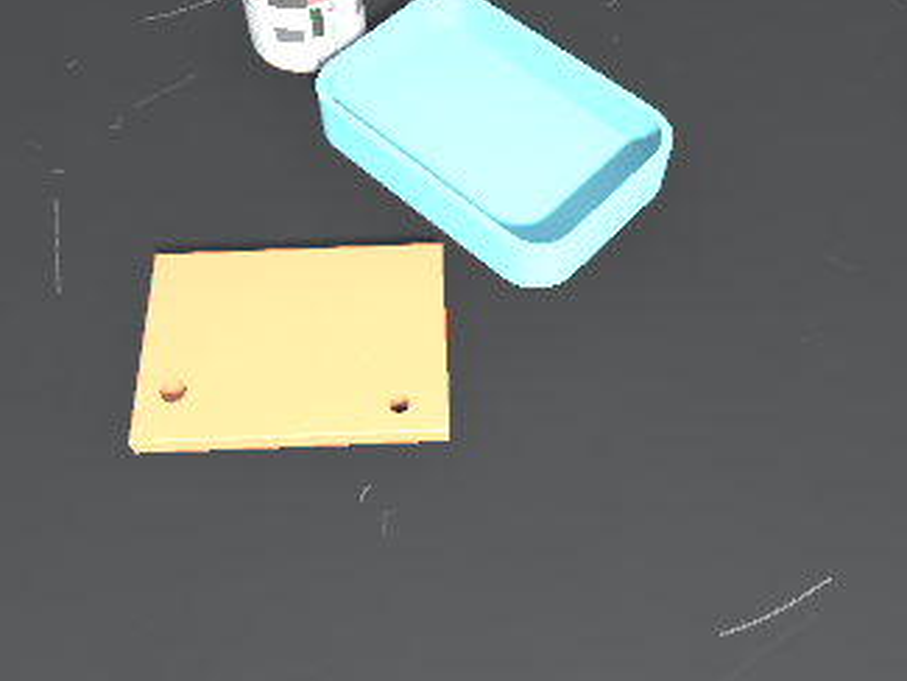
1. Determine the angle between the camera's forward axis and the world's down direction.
around 29°
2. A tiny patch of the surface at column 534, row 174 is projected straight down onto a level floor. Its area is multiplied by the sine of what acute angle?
around 90°
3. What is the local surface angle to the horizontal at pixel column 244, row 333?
around 0°
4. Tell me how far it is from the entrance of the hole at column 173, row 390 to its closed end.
around 0.007 meters
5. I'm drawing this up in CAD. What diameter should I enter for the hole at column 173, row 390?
around 0.010 meters
